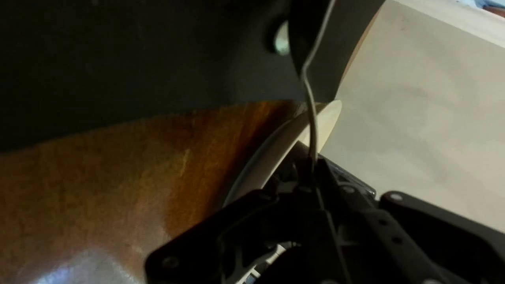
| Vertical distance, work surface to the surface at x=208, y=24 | 0.000 metres |
